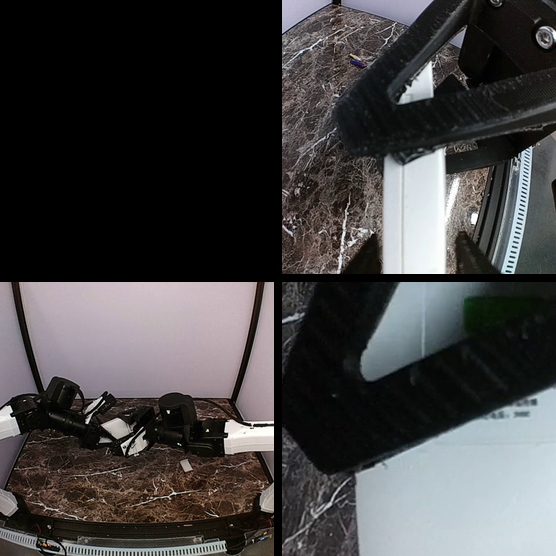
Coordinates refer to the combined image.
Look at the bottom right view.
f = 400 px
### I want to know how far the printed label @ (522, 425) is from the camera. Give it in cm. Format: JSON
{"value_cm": 7.5}

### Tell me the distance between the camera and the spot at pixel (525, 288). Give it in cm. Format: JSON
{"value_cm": 6.7}

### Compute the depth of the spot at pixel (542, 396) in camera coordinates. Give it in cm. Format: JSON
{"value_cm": 7.4}

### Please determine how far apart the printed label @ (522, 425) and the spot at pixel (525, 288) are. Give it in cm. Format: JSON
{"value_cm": 2.6}

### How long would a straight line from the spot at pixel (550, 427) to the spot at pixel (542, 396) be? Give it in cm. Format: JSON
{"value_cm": 0.6}

